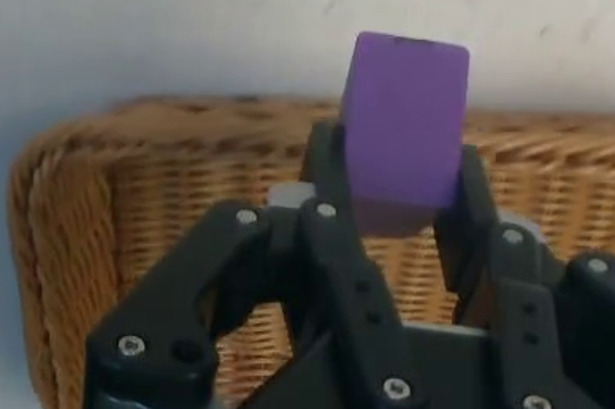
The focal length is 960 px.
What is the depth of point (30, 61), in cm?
37.9
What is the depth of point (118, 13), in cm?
36.6
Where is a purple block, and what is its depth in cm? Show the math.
Position in the image: (404, 91)
Edges: (391, 234), (409, 40)
Span in the image = sqrt((409 - 391)^2 + (234 - 40)^2) = 195 px
Actual span: about 4.3 cm
Depth = focal length * actual span / span in the image = 960 * 4.3 / 195 = 21.2 cm
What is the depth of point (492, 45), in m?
0.374
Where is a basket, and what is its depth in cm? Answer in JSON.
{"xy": [110, 189], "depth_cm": 40.2}
